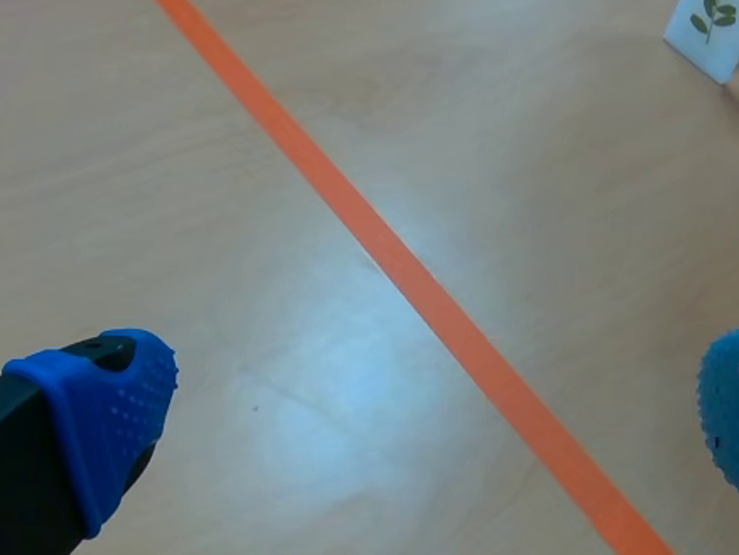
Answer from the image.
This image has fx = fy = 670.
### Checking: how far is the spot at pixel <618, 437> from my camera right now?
Close to 11.2 inches.

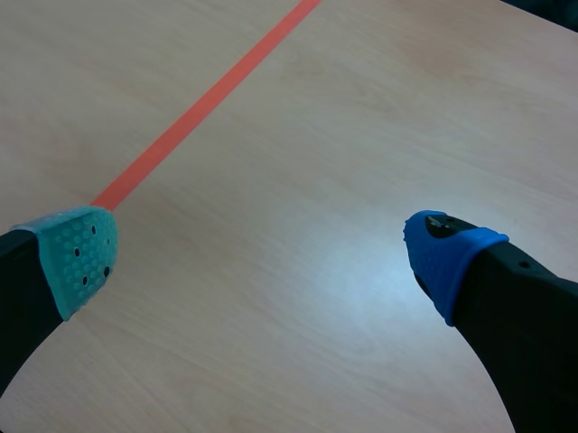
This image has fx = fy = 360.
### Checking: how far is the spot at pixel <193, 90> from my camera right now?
Close to 14.7 inches.

